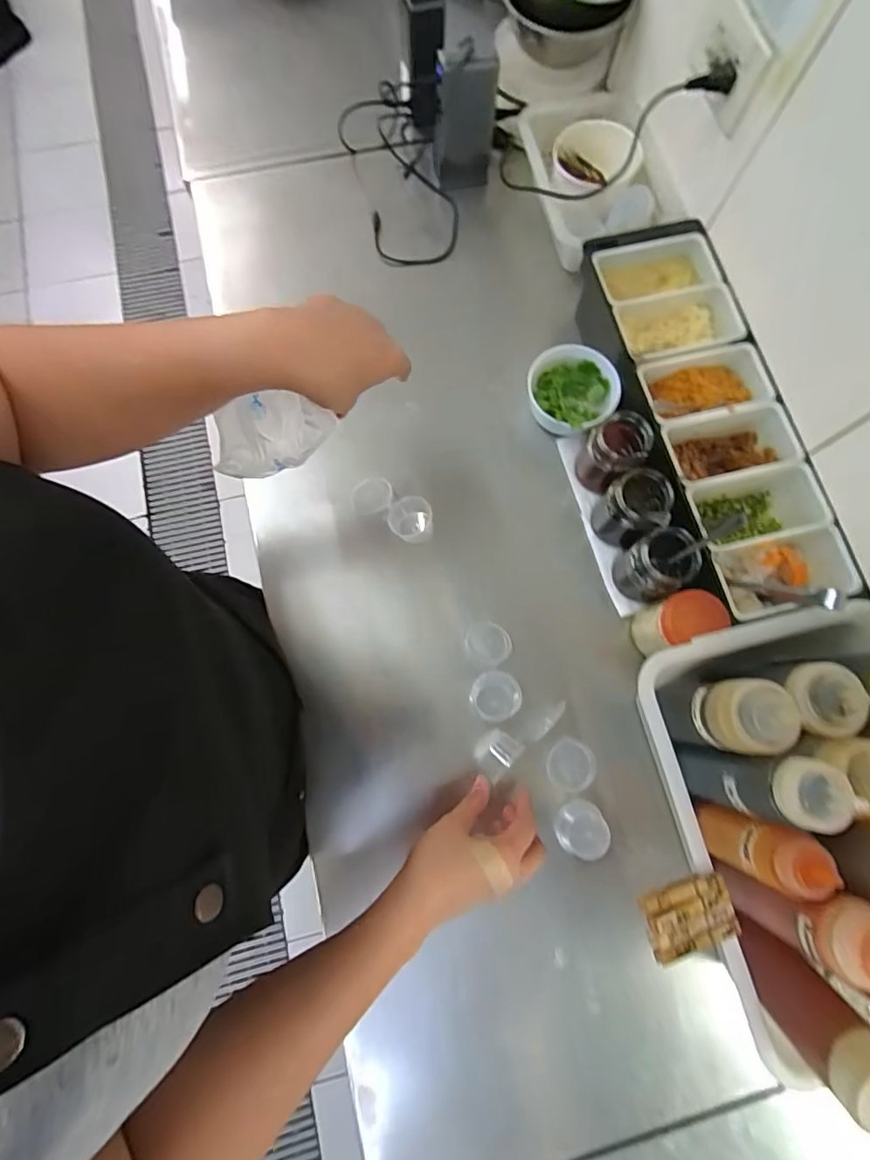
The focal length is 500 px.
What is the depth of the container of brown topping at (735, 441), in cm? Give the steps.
Edges: (669, 455), (792, 428)
Physical size ~ 13.9 cm
Size in pixels = sqrt((792 - 669)**2 + (455 - 428)**2) = 126 px
Distance from the camera = focal length * physical size / size in pixels = 500 * 13.9 / 126 = 55.2 cm
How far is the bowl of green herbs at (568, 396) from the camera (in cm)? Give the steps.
Edges: (527, 390), (621, 390)
Physical size ~ 11.4 cm
Size in pixels = 621 - 527 = 94 px
Distance from the camera = focal length * physical size / size in pixels = 500 * 11.4 / 94 = 60.6 cm
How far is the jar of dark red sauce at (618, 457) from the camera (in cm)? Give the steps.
Edges: (575, 476), (649, 424)
Physical size ~ 10.5 cm
Size in pixels = sqrt((649 - 575)**2 + (476 - 424)**2) = 90 px
Distance from the camera = focal length * physical size / size in pixels = 500 * 10.5 / 90 = 58.3 cm
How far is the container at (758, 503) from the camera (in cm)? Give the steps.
Edges: (696, 517), (820, 489)
Physical size ~ 13.8 cm
Size in pixels = sqrt((820 - 696)**2 + (517 - 489)**2) = 127 px
Distance from the camera = focal length * physical size / size in pixels = 500 * 13.8 / 127 = 54.3 cm
